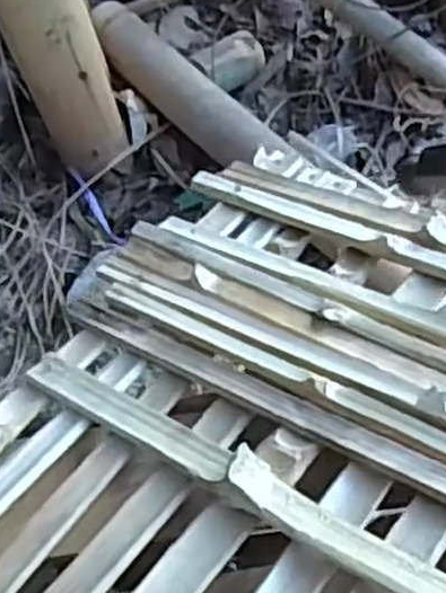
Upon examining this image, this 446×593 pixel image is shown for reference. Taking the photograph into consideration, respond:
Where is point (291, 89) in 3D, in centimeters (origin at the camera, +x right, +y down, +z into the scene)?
(9.3, -27.6, 115.8)

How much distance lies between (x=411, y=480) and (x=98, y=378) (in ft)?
0.752

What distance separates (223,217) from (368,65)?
563 millimetres

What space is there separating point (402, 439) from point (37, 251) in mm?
683

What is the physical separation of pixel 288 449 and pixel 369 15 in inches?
30.47

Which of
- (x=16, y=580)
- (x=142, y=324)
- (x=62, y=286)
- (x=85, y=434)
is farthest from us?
(x=62, y=286)

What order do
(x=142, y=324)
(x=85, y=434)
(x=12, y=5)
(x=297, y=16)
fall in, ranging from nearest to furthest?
(x=85, y=434), (x=142, y=324), (x=12, y=5), (x=297, y=16)

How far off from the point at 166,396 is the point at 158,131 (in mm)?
635

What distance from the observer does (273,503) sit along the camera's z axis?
1.559 feet

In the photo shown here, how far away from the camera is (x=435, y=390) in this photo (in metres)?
0.504

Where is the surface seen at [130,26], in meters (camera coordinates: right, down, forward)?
(-0.121, -0.356, 1.163)

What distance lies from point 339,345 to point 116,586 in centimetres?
20.2

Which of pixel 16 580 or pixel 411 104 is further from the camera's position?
pixel 411 104

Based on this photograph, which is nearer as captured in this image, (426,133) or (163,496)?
(163,496)

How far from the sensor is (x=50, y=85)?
101.5 centimetres

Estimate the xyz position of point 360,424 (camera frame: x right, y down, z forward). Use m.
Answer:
(0.082, 0.076, 0.504)

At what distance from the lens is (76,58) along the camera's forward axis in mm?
991

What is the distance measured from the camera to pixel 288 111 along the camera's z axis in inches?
44.99

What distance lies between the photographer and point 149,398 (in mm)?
573

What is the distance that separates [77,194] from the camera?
1.099 meters

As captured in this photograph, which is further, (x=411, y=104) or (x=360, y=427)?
(x=411, y=104)

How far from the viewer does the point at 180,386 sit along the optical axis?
1.894 ft

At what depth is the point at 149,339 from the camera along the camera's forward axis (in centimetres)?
60.8
